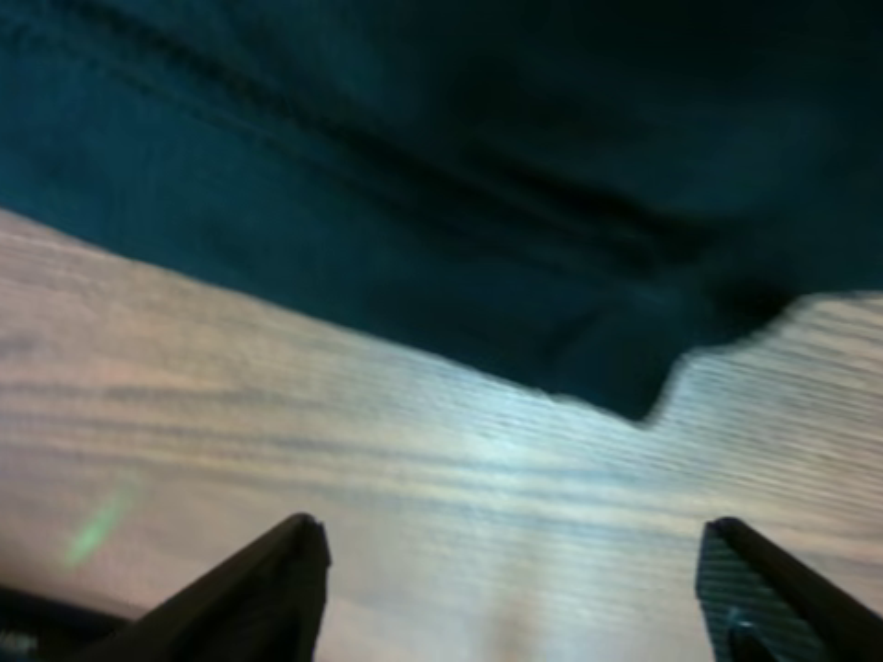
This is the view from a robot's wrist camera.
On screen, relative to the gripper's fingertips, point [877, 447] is higher.
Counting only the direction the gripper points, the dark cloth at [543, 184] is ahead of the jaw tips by 0.04 m.
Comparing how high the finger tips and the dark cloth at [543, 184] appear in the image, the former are lower.
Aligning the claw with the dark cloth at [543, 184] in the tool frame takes 0.01 m right and 0.05 m up.
